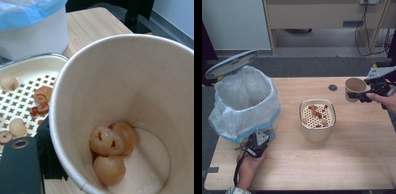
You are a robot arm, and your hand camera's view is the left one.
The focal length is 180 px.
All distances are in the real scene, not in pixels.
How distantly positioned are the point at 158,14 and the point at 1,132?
6.243 feet

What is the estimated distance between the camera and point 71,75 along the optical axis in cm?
8.4

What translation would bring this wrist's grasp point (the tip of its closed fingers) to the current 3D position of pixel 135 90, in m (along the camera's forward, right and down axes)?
(0.025, 0.009, -0.011)

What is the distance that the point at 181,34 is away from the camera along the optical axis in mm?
1559

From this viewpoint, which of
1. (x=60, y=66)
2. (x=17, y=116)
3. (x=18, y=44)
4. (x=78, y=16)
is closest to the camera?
(x=17, y=116)

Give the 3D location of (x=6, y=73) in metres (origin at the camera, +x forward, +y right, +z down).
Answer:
(0.262, -0.127, -0.034)

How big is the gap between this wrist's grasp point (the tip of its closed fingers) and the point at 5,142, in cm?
16.7

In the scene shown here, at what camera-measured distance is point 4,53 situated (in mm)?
403

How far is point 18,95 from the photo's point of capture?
25.8 cm

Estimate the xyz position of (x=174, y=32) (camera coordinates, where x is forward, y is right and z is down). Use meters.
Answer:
(1.625, 0.749, -0.633)

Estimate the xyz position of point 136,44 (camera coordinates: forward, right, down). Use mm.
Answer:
(94, 21, -28)

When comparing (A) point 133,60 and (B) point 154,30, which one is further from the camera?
(B) point 154,30

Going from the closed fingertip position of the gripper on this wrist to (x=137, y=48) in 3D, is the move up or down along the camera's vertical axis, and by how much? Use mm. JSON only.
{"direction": "up", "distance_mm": 33}

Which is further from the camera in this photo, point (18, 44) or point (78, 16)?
point (78, 16)

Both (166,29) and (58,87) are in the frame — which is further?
(166,29)

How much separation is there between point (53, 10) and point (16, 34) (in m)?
0.082

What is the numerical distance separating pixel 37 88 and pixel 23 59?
0.048m

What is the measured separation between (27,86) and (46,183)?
15.1 centimetres

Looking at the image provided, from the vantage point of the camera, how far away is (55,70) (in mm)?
282

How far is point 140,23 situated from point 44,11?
1.621 metres

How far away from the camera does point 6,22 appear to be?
300mm

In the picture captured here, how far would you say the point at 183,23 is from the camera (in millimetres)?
1504

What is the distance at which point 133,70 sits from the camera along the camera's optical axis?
115 millimetres

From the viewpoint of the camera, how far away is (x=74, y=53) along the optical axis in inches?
19.12

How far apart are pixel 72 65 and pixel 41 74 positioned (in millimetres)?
215

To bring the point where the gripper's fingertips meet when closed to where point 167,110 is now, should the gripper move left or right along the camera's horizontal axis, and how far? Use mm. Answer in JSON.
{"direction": "right", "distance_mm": 31}

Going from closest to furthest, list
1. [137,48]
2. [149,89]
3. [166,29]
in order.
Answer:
[137,48]
[149,89]
[166,29]
